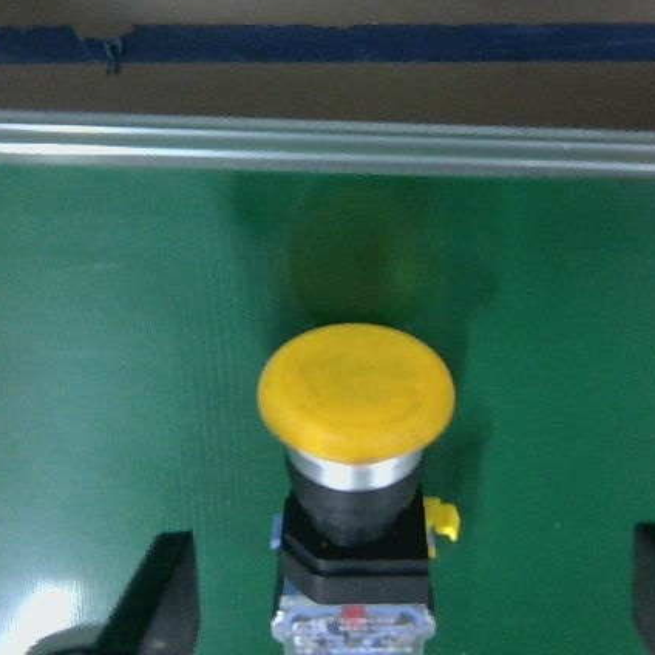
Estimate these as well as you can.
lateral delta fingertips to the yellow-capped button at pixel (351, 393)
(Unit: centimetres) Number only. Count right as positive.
-1.3

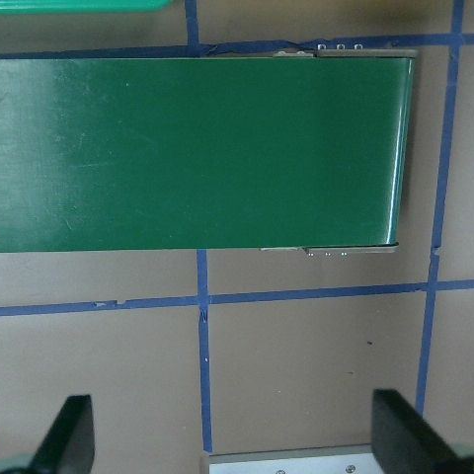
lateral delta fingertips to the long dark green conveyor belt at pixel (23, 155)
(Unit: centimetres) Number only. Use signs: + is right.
-14.7

